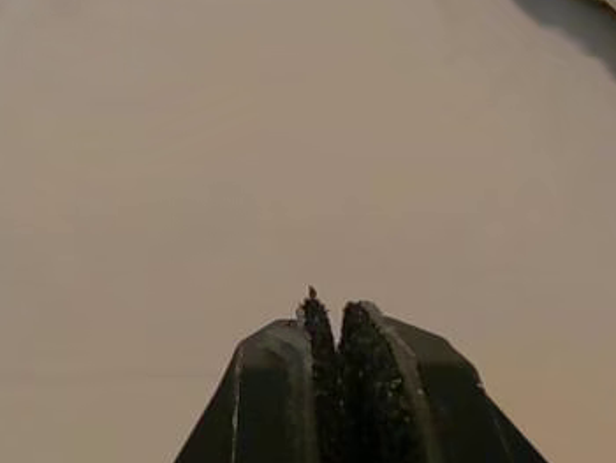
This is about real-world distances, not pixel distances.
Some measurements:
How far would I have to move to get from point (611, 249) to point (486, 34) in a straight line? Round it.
The distance is about 12 cm.
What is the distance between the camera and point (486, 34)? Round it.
It's 31 cm away.
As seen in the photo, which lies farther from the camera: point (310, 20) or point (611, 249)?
Point (310, 20), I'd say.
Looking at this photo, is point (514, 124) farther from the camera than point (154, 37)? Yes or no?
no
